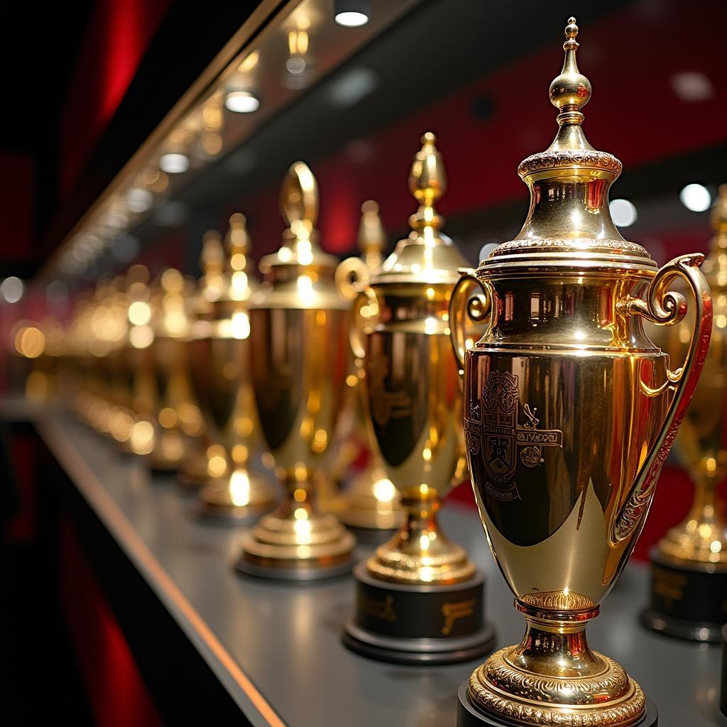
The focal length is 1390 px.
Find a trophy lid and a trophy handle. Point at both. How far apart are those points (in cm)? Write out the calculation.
Trophy lid: at (570, 189), depth ≈ 105.9 cm
Trophy handle: at (676, 380), depth ≈ 102.4 cm
Difference in the image plane ≈ 16.3 cm
Depth difference = 105.9 - 102.4 = 3.5 cm
Distance = √(difference in the image plane² + depth difference²) = √(16.3² + 3.5²) = 16.7 cm
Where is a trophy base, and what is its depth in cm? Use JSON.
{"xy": [418, 621], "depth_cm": 128.5}
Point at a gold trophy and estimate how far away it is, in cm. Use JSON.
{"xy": [416, 446], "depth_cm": 130.0}
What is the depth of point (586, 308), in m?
1.03
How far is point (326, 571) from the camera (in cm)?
158.5
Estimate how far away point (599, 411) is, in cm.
101.2
